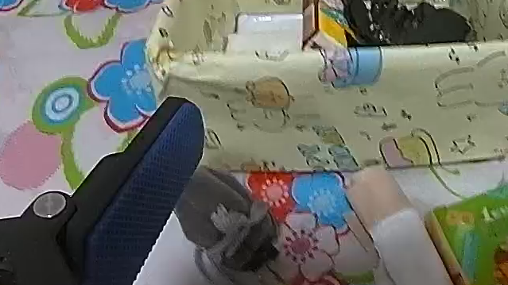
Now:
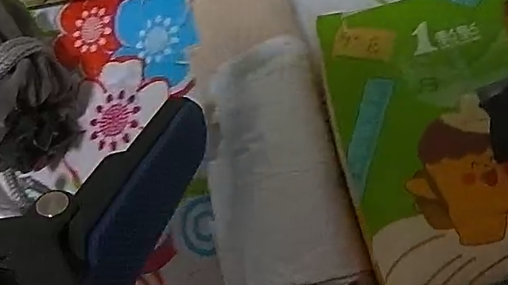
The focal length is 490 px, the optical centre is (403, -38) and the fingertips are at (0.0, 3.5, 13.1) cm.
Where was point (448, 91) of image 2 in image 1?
[501, 235]
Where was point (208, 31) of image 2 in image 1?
[364, 204]
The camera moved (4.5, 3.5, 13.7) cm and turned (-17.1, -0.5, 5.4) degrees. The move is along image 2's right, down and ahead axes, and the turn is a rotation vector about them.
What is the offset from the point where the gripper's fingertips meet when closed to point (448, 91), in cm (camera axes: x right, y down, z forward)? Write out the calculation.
Same point in image 1: (501, 235)
Lens distortion: too large to triangulate
Depth by eye ≈ 10.2 cm
Right of the camera = (x − centre x) × depth ÷ focal length = (448 − 403) × 10.2 ÷ 490 = 0.9 cm
Down from the camera = (y − centre y) × depth ÷ focal length = (91 − (-38)) × 10.2 ÷ 490 = 2.7 cm
From the fingertips = (right, down, depth) − fingertips = (0.9, 2.7, 10.2) − (0.0, 3.5, 13.1) = (0.9, -0.8, -2.9) cm
Between the fingers? maybe
